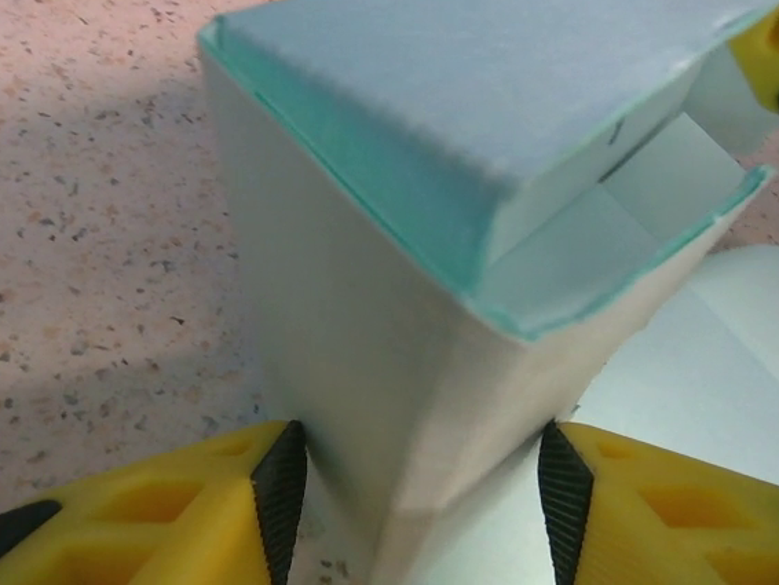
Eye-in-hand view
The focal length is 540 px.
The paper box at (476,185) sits 0.06 metres from the gripper's fingertips.
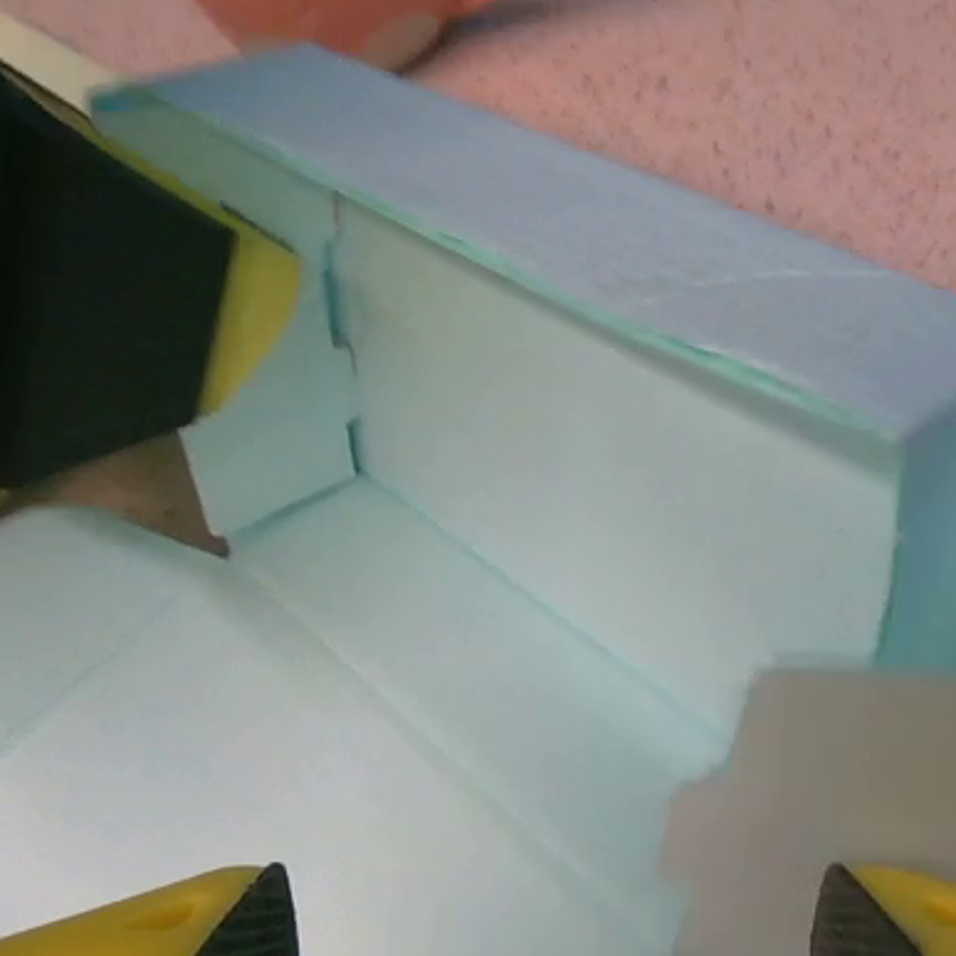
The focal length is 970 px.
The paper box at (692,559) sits 0.08 metres from the gripper's fingertips.
